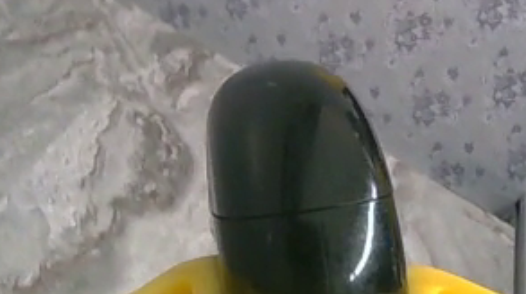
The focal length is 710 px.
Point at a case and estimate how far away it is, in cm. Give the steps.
Location: (304, 244)
Opposite edges: (222, 271), (402, 245)
Span in the image = √((402 − 222)² + (271 − 245)²) = 182 px
Real span ≈ 2.0 cm
Distance from the camera = focal length × real span / span in the image = 710 × 2.0 / 182 = 7.8 cm
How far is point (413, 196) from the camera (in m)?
0.663
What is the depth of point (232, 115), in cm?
8.1
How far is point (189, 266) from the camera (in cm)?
8.8
